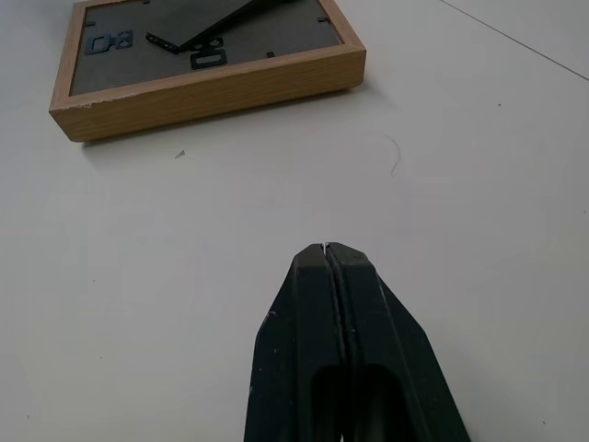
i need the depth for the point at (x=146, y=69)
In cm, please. 19.6cm
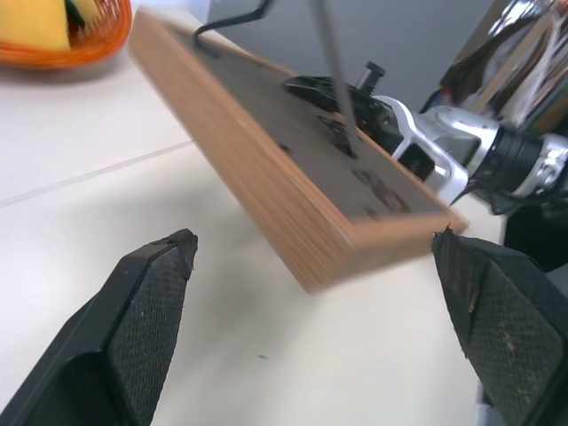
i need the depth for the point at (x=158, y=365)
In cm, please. 7.5cm
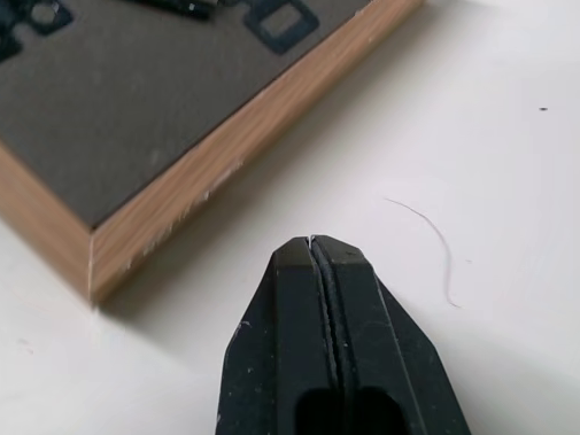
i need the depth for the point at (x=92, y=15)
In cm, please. 11.3cm
